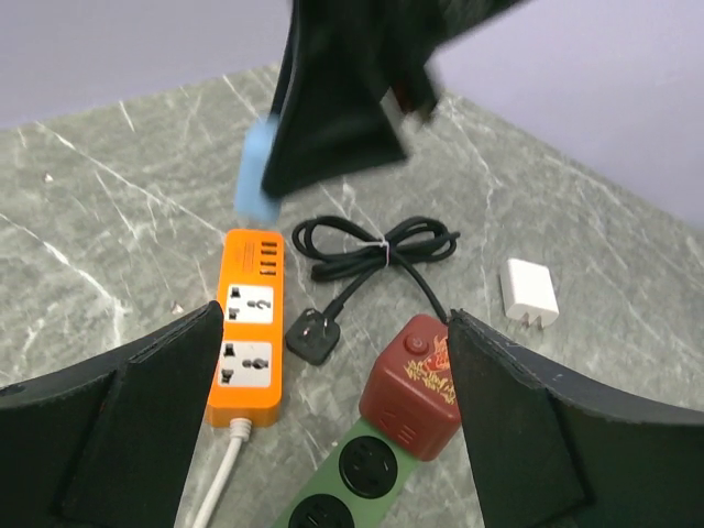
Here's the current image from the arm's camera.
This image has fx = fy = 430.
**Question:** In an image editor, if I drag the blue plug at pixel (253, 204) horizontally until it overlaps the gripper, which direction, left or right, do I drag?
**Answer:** Right.

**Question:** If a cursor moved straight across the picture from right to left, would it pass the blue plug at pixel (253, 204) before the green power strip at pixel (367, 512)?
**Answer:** No.

